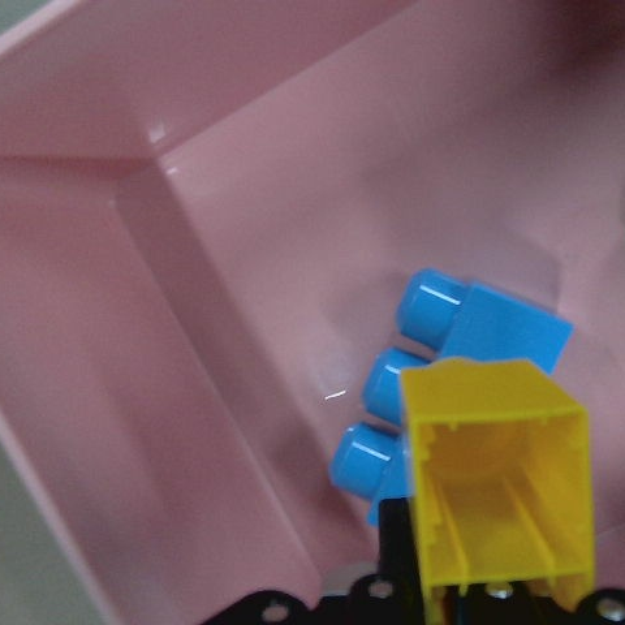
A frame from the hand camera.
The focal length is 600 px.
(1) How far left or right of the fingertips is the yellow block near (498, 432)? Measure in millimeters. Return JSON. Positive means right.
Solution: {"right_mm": 15}
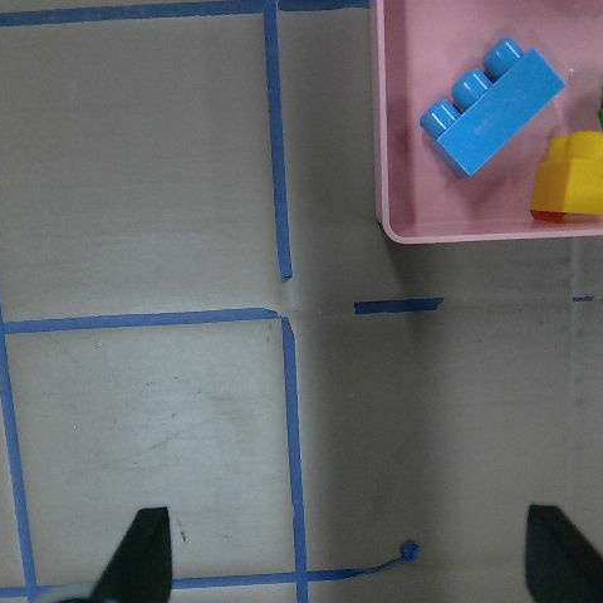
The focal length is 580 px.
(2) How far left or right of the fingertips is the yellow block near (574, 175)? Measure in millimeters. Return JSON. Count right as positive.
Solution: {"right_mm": 173}
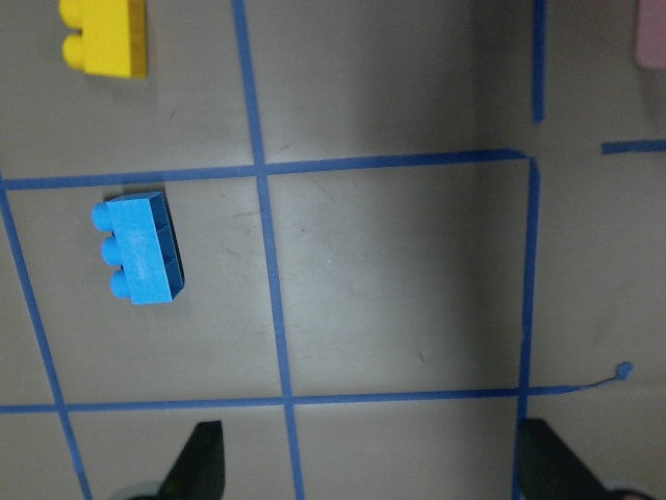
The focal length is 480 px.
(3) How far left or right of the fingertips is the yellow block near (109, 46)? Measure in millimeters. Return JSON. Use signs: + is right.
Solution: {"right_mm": -189}
